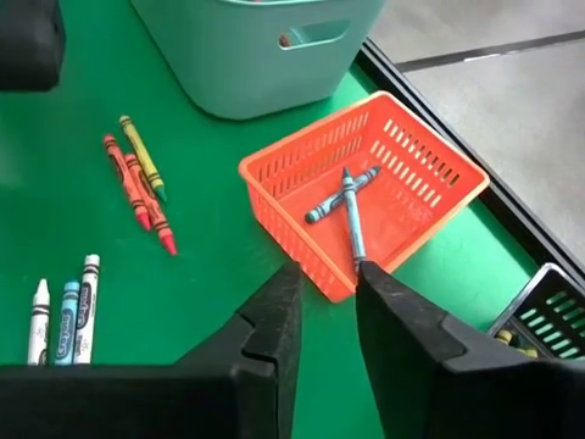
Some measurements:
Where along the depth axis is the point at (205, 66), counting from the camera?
29.7 cm
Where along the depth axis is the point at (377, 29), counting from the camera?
211.3 cm
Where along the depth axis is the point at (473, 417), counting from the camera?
5.2 cm
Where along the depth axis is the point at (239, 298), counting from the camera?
26.4 cm
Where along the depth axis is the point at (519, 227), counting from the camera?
33.0 cm
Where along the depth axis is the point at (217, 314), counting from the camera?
25.5 cm
